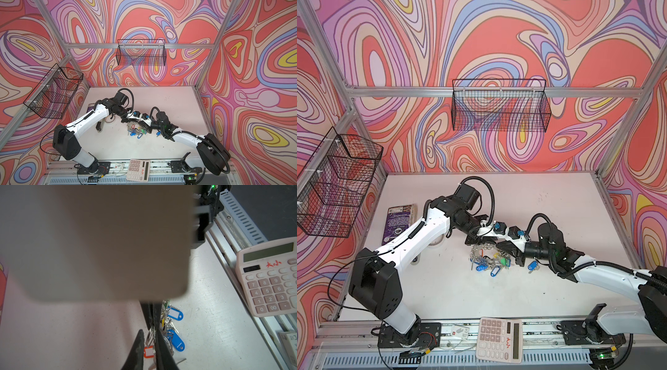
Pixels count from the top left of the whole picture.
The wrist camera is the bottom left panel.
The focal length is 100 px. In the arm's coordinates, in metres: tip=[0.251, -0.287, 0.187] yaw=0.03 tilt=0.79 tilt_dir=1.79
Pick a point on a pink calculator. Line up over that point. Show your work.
Pink calculator: at (270, 279)
Spot straight below the gripper: (161, 319)
Offset right in the picture ≈ 0.238 m
Offset up in the picture ≈ 0.079 m
Picture right, in the arm's axes = (cos(yaw), sin(yaw)) = (cos(0.03), sin(0.03)) = (1.000, 0.030)
Picture up, in the arm's axes = (-sin(yaw), cos(yaw)) = (-0.030, 1.000)
Move = offset right × picture right + offset up × picture up = 0.238 × (1.000, 0.030) + 0.079 × (-0.030, 1.000) = (0.236, 0.086) m
New position = tip + move = (0.251, -0.287) + (0.236, 0.086) = (0.487, -0.201) m
Distance to move = √(0.236² + 0.086²) = 0.251 m
Lined up before moving (within 0.02 m)? 0.251 ≥ 0.02, so no
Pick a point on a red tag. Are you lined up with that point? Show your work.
Red tag: at (148, 352)
Spot straight below the gripper: (161, 319)
Offset right in the picture ≈ -0.033 m
Offset up in the picture ≈ -0.068 m
Picture right, in the arm's axes = (cos(yaw), sin(yaw)) = (cos(0.03), sin(0.03)) = (1.000, 0.030)
Picture up, in the arm's axes = (-sin(yaw), cos(yaw)) = (-0.030, 1.000)
Move = offset right × picture right + offset up × picture up = -0.033 × (1.000, 0.030) + (-0.068) × (-0.030, 1.000) = (-0.031, -0.069) m
New position = tip + move = (0.251, -0.287) + (-0.031, -0.069) = (0.220, -0.356) m
Distance to move = √((-0.031)² + (-0.069)²) = 0.076 m
Lined up (within 0.02 m)? 0.076 ≥ 0.02, so no
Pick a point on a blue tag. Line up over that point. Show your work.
Blue tag: at (176, 341)
Spot straight below the gripper: (161, 319)
Offset right in the picture ≈ 0.032 m
Offset up in the picture ≈ -0.044 m
Picture right, in the arm's axes = (cos(yaw), sin(yaw)) = (cos(0.03), sin(0.03)) = (1.000, 0.030)
Picture up, in the arm's axes = (-sin(yaw), cos(yaw)) = (-0.030, 1.000)
Move = offset right × picture right + offset up × picture up = 0.032 × (1.000, 0.030) + (-0.044) × (-0.030, 1.000) = (0.033, -0.043) m
New position = tip + move = (0.251, -0.287) + (0.033, -0.043) = (0.284, -0.330) m
Distance to move = √(0.033² + (-0.043)²) = 0.054 m
Lined up before moving (within 0.02 m)? 0.054 ≥ 0.02, so no
